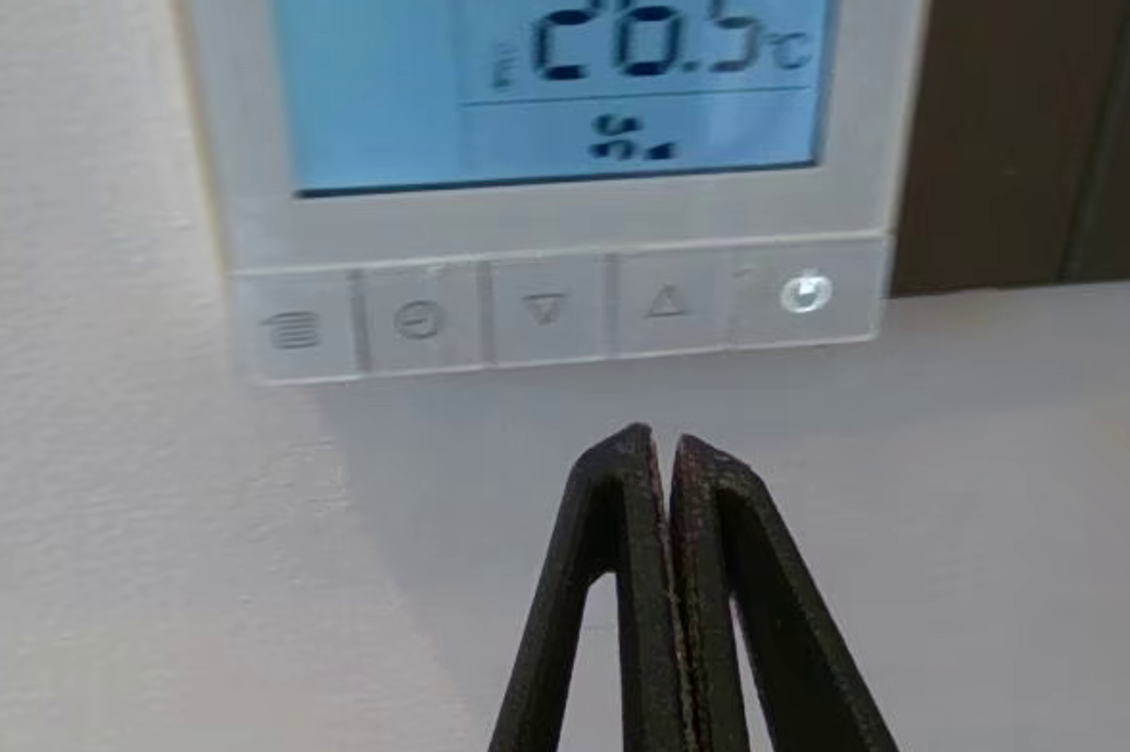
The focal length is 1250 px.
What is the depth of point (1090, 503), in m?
0.204
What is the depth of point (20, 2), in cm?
14.5
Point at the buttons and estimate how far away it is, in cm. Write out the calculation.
Position in the image: (543, 311)
Edge pixels: (492, 314), (607, 309)
Size in the image = sqrt((607 - 492)^2 + (314 - 309)^2) = 115 px
Actual size ≈ 1.4 cm
Depth = focal length * actual size / size in the image = 1250 * 1.4 / 115 = 15.2 cm
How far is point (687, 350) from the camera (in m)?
0.161
